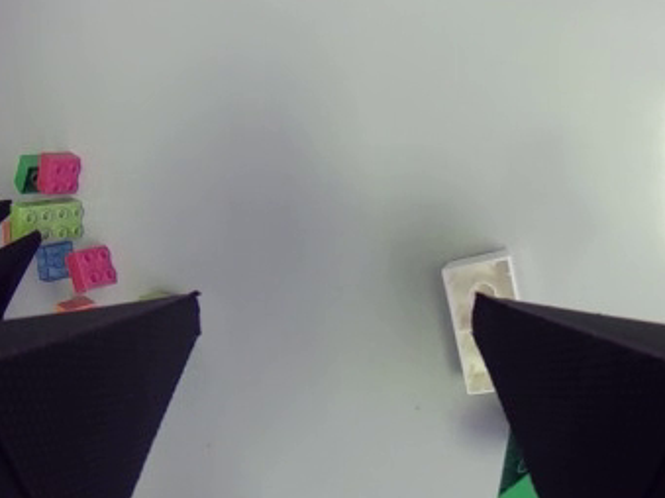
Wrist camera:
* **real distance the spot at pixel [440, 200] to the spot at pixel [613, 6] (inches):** 5.1
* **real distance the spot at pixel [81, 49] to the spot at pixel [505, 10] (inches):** 13.0
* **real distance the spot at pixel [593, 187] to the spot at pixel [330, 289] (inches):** 5.7
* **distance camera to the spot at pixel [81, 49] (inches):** 12.2
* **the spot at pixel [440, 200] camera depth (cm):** 21.0
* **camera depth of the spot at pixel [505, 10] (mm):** 178
